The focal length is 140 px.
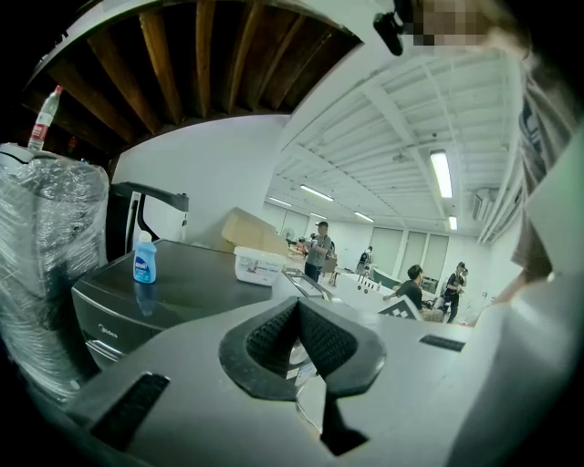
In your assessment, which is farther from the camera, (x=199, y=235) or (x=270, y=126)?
(x=270, y=126)

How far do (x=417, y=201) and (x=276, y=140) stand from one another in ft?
11.361

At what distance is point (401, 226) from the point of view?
13.853 ft

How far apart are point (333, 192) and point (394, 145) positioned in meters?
2.542

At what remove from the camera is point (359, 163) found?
7.638 feet

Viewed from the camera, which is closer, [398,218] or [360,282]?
[360,282]

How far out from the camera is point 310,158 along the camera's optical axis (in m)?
2.456

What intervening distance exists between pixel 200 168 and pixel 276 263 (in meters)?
1.429

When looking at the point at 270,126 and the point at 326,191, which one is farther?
the point at 326,191

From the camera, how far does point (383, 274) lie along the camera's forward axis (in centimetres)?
414.4

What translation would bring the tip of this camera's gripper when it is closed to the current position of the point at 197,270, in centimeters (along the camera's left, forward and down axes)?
(31.4, 26.3, 7.2)

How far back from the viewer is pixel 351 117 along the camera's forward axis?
1359 millimetres

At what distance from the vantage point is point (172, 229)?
2.740ft

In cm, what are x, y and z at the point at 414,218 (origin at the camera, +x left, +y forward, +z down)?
(-382.7, 355.1, -40.0)

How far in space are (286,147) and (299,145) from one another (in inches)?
13.69

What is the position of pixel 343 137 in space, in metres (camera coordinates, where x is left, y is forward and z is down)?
(-0.742, 1.780, -1.422)

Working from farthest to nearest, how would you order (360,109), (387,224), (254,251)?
(387,224)
(360,109)
(254,251)

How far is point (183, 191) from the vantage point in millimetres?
1159

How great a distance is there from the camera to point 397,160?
4.401ft

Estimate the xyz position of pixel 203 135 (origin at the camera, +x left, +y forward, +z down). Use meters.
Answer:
(0.964, 1.117, -1.010)

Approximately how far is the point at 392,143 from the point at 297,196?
3.580 m

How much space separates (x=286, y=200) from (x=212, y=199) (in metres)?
3.833

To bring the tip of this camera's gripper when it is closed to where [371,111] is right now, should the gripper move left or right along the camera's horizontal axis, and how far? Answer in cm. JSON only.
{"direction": "right", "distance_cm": 89.4}

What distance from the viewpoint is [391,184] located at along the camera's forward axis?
254.8 centimetres

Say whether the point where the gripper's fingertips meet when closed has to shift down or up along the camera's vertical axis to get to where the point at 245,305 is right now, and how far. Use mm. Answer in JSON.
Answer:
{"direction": "down", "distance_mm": 121}

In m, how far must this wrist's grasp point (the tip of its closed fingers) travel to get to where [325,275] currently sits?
4.886

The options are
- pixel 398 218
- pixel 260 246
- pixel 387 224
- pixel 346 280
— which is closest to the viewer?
pixel 260 246
